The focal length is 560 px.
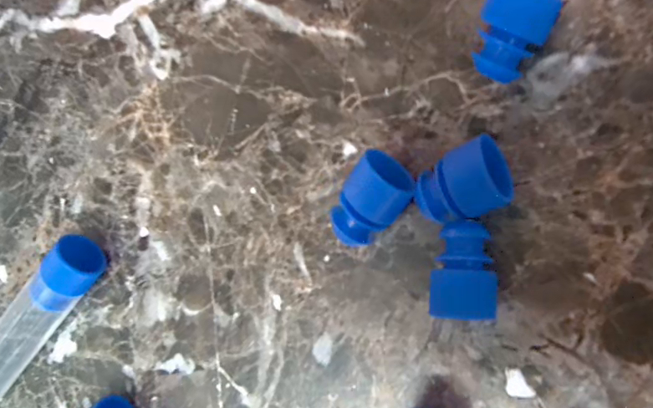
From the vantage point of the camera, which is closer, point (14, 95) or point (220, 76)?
point (220, 76)

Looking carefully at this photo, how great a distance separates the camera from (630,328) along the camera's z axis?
12.0 cm

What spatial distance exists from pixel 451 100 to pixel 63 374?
5.99 inches

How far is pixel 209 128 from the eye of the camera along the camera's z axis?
0.17 m

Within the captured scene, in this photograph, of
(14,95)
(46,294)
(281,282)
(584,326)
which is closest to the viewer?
(584,326)

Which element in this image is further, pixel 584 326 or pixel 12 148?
pixel 12 148

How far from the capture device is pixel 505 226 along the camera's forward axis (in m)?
0.13

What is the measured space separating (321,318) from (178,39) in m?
0.09

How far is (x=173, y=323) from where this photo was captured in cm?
17.8

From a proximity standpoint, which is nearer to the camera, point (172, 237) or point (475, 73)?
point (475, 73)

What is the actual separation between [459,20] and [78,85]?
0.415ft

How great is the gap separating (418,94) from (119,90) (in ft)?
0.32

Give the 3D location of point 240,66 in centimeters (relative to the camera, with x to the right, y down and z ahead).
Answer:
(-2.4, -3.7, 16.2)

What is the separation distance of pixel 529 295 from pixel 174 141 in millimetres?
109

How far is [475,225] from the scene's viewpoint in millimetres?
125

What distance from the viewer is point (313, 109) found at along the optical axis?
0.15 metres

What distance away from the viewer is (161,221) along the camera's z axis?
178 mm

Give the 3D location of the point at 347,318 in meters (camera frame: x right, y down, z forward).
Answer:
(0.006, 0.028, 0.151)

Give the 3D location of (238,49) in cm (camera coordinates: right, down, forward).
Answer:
(-2.4, -4.2, 16.2)

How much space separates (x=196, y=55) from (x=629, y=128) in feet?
0.39

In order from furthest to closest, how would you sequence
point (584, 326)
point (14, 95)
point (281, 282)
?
point (14, 95), point (281, 282), point (584, 326)

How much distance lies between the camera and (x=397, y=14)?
0.14 m

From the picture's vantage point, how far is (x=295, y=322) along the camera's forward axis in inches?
6.24
